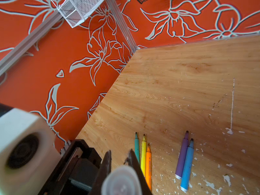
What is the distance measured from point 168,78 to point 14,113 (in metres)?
0.517

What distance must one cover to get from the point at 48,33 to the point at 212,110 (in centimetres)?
68.8

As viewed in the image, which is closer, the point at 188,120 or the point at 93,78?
the point at 188,120

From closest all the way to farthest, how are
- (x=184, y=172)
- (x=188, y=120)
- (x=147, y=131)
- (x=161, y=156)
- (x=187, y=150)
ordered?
(x=184, y=172)
(x=187, y=150)
(x=161, y=156)
(x=188, y=120)
(x=147, y=131)

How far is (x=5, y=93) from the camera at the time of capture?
0.385 metres

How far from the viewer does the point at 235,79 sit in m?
0.375

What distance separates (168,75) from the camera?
0.514 meters

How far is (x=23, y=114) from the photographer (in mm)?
59

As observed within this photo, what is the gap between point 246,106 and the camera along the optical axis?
0.325m

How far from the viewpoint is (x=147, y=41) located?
2.402ft

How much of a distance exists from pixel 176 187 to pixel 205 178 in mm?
72

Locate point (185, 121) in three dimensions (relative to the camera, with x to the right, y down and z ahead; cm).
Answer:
(17.7, 7.2, 37.6)

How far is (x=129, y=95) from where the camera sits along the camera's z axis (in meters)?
0.570

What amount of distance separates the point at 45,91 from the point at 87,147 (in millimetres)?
494

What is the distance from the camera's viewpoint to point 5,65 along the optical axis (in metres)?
0.355

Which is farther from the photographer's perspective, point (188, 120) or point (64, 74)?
point (64, 74)

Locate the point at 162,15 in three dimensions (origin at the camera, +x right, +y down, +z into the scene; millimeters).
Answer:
(161, -387, 560)
